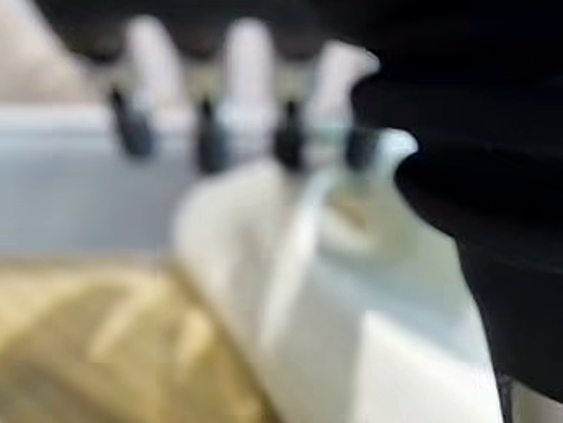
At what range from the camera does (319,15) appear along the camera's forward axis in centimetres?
8.0

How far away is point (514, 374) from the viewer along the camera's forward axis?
0.089m

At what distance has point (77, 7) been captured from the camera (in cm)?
9.9

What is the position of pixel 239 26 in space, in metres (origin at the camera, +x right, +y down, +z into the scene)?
(-0.008, -0.034, 0.100)

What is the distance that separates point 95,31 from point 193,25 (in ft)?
0.067

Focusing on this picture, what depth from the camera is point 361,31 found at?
75 millimetres

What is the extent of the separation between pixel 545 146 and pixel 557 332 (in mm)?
35

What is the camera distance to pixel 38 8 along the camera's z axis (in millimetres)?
100

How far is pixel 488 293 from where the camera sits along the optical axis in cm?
8.5

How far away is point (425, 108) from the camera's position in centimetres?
6.9

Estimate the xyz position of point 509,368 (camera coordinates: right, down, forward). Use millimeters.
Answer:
(40, 28, 89)

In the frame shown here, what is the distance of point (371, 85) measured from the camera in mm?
76

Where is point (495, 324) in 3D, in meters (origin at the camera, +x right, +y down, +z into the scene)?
(0.037, 0.020, 0.088)

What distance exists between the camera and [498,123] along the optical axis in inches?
2.47
